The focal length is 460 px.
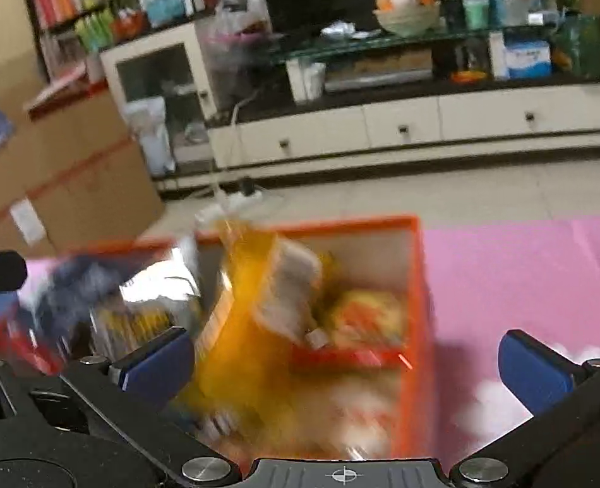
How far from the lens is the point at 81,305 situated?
10.11 inches

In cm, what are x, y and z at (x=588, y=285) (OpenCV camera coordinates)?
(22.2, 3.5, 31.6)

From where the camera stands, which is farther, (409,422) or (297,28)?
(297,28)

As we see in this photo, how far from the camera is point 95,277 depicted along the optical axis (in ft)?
0.920

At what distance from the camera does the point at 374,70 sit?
1450 mm

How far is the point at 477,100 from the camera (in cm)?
132.2

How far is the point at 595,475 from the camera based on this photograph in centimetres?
4.9

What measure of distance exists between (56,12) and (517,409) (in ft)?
8.279

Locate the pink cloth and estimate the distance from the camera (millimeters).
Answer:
(593, 268), 331 millimeters

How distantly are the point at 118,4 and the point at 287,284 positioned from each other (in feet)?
6.721

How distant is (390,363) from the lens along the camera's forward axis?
0.678 ft

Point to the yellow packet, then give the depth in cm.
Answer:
(246, 324), 20.8 cm

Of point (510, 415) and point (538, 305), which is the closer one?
point (510, 415)

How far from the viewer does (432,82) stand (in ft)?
4.590

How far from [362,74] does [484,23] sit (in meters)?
0.438

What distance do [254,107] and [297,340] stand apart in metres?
1.514

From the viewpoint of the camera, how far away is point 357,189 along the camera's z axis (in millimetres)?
1532

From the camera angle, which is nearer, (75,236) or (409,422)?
(409,422)

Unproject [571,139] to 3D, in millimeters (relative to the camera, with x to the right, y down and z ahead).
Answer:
(845, -324, 1274)
